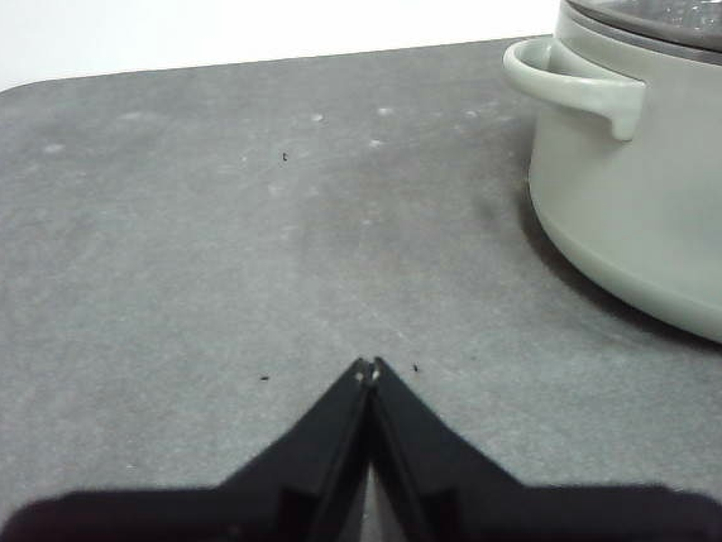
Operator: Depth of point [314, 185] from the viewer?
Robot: Point [314, 185] sits 16.9 in from the camera.
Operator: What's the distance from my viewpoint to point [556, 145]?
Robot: From where the picture was taken, point [556, 145] is about 11.2 in away.
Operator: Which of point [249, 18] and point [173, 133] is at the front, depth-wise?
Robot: Looking at point [249, 18] and point [173, 133], the camera sits closer to point [173, 133].
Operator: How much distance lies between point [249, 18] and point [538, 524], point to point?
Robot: The distance separating point [249, 18] and point [538, 524] is roughly 28.4 in.
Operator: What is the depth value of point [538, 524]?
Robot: Judging by eye, point [538, 524] is 2.1 in from the camera.
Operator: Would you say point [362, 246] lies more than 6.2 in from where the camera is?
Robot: yes
